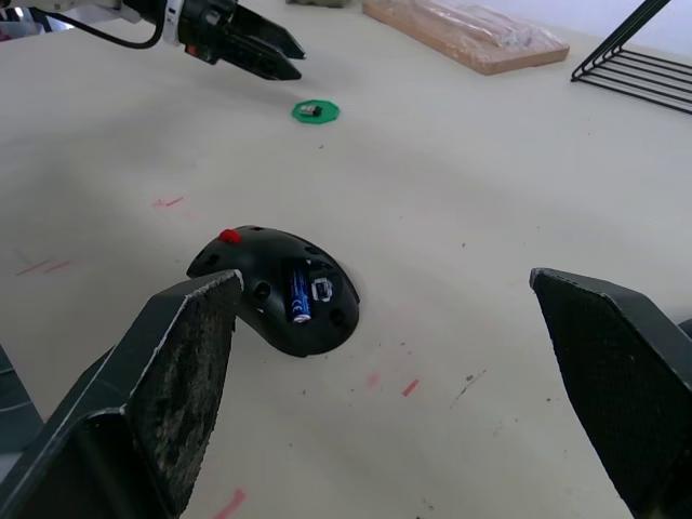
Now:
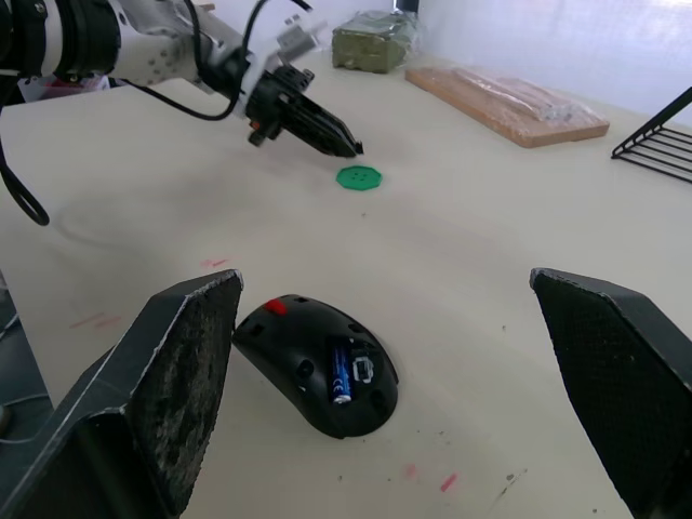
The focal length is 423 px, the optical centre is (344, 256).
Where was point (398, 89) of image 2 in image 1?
[355, 21]
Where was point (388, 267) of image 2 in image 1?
[347, 195]
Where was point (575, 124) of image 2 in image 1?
[535, 49]
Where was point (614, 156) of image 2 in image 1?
[574, 79]
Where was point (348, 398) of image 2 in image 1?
[308, 317]
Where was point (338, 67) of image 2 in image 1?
[291, 3]
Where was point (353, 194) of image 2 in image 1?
[308, 127]
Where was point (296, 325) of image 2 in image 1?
[252, 251]
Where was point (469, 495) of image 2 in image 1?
[431, 398]
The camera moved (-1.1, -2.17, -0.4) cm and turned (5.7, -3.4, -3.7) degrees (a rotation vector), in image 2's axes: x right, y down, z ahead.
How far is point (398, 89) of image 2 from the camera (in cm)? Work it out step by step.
In image 1: (355, 21)
Lens distortion: small
Corrected for the turn = (355, 21) rotated by (-5.7, 3.4, 3.7) degrees = (392, 74)
Shift in y = 74 - 89 = -15 px
Pixels from centre = 74 - 256 = -182 px
Depth = (focal length * move down - pixels from centre * move ahead) / shift = (423 * (-2.17) - (-182) * (-0.4)) / (-15) = (-917.91 - 72.8) / (-15) = -990.71 / (-15) = 66.0 cm
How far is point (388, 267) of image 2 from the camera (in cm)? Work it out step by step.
In image 1: (347, 195)
Lens distortion: small
Corrected for the turn = (347, 195) rotated by (-5.7, 3.4, 3.7) degrees = (375, 239)
Shift in y = 239 - 267 = -28 px
Pixels from centre = 239 - 256 = -17 px
Depth = (focal length * move down - pixels from centre * move ahead) / shift = (423 * (-2.17) - (-17) * (-0.4)) / (-28) = (-917.91 - 6.8) / (-28) = -924.71 / (-28) = 33.0 cm
